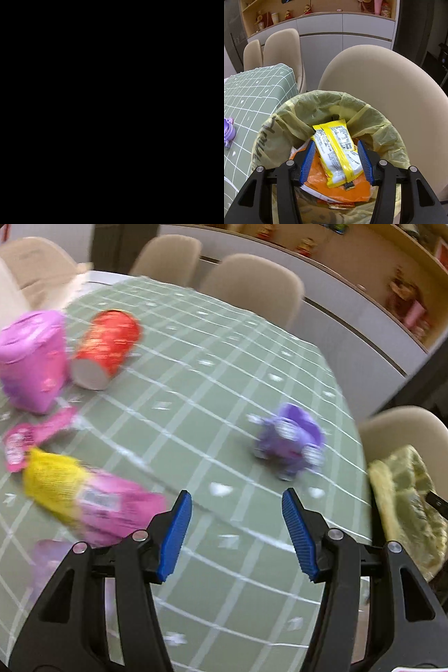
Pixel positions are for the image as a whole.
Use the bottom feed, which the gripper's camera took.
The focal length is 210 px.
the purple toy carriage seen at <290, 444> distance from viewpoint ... 190 mm
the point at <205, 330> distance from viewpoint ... 326 mm
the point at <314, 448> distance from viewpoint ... 190 mm
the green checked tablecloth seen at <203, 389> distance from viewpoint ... 248 mm
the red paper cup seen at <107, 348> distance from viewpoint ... 178 mm
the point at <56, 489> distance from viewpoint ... 124 mm
